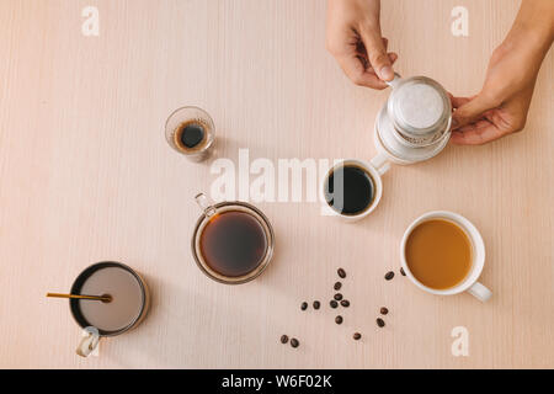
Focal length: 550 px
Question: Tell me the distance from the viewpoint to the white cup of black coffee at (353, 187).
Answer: 610 mm

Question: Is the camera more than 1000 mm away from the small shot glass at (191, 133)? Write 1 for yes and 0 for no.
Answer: 0

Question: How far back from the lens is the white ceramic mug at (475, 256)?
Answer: 603 mm

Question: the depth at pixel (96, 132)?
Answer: 641 mm

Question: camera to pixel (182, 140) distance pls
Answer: 626 mm

